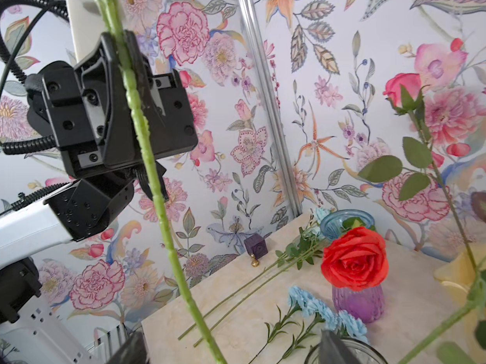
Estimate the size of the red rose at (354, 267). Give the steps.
Real size ≈ 7.1 cm
Edge pixels: (349, 230), (358, 291)
Size in pixels = √((358 − 349)² + (291 − 230)²) = 62 px
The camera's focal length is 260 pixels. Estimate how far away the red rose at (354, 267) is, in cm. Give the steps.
Depth = focal length × real size ÷ size in pixels = 260 × 7.1 ÷ 62 = 29.8 cm
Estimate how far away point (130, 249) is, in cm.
81.4
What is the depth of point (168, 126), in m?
0.198
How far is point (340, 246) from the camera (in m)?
0.313
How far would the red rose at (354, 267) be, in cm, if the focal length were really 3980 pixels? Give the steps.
Depth = focal length × real size ÷ size in pixels = 3980 × 7.1 ÷ 62 = 455.8 cm
